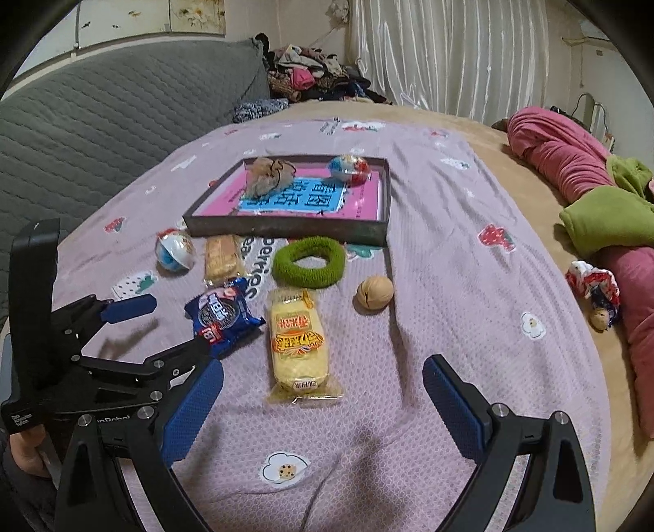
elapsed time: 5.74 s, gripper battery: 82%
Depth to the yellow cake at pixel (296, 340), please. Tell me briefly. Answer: About 18.0 cm from the camera.
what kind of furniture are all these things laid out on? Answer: a bed
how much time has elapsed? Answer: 5.74 s
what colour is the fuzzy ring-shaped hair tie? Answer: it's green.
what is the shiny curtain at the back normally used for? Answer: it's used to cover a window and block out light or give privacy.
